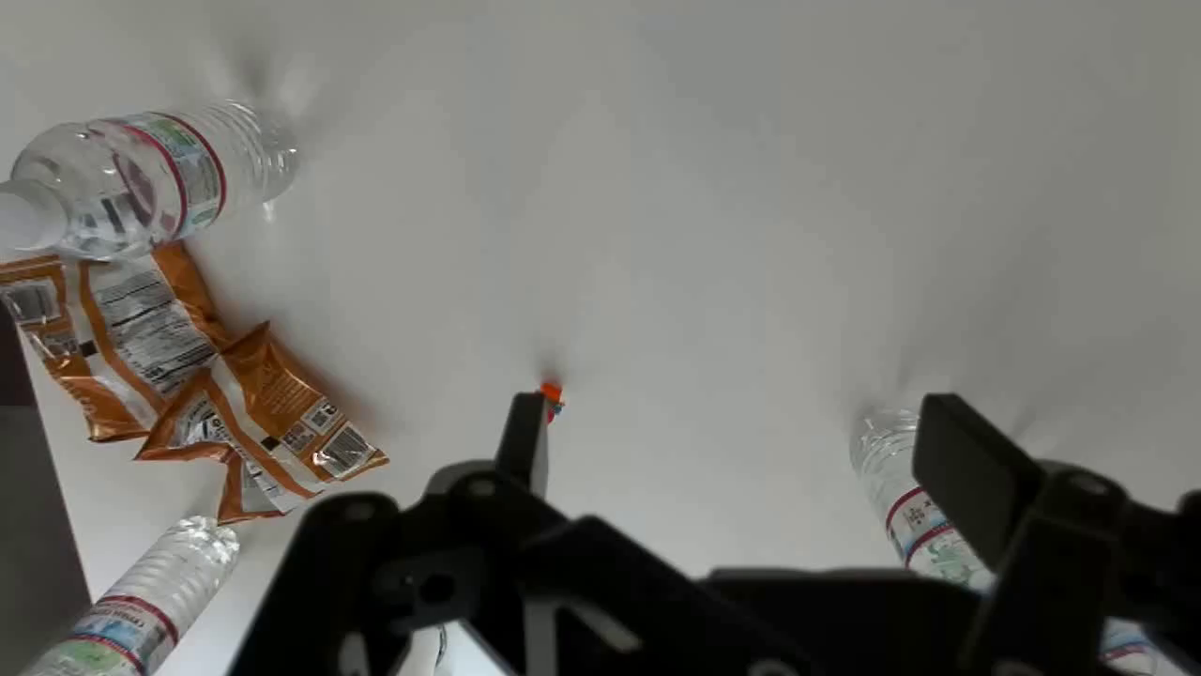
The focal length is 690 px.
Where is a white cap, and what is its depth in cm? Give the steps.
Location: (31, 207)
Opposite edges: (34, 181), (34, 250)
Apparent size = 250 − 181 = 69 px
Actual size ≈ 2.8 cm
Distance from the camera = focal length × actual size / apparent size = 690 × 2.8 / 69 = 28.0 cm
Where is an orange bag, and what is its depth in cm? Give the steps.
Location: (118, 325)
Opposite edges: (46, 367), (197, 269)
Apparent size = √((197 − 46)² + (367 − 269)²) = 180 px
Actual size ≈ 12.1 cm
Distance from the camera = focal length × actual size / apparent size = 690 × 12.1 / 180 = 46.4 cm
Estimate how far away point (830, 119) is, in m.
0.43
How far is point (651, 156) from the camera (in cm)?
44.9
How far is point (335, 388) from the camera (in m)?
0.54
